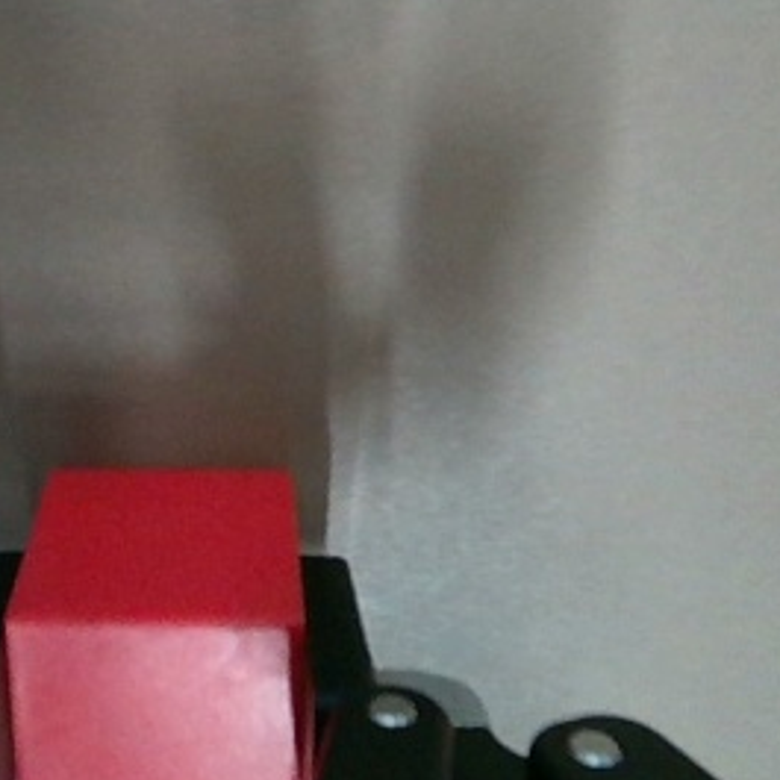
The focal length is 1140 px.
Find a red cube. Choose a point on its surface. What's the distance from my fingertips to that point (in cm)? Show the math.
Where the fingertips would meet: pixel (166, 670), depth ≈ 16.4 cm
Red cube: pixel (157, 654), depth ≈ 13.4 cm
Ahead = object depth − fingertip depth = 13.4 − 16.4 = -3.0 cm
Right of the fingertips ≈ 0.1 cm
Down from the fingertips ≈ -1.3 cm
Distance = √(ahead² + right² + down²) = √((-3.0)² + 0.1² + (-1.3)²) = 3.3 cm
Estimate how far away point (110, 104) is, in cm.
14.5
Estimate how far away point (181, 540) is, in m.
0.149
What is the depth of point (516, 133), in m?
0.145
